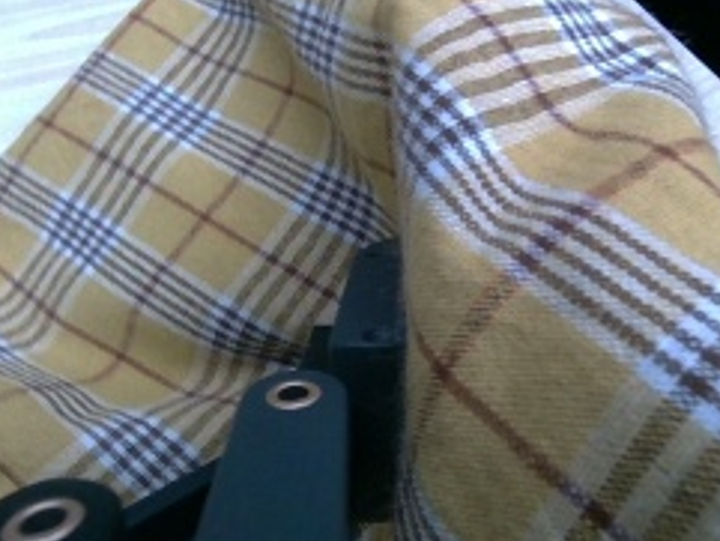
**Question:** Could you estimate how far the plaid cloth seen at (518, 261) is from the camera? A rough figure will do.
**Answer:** ~3 in

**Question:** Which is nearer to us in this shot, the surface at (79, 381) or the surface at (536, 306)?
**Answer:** the surface at (536, 306)

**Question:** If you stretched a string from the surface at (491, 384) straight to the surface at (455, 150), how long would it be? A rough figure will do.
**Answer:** ~1 in

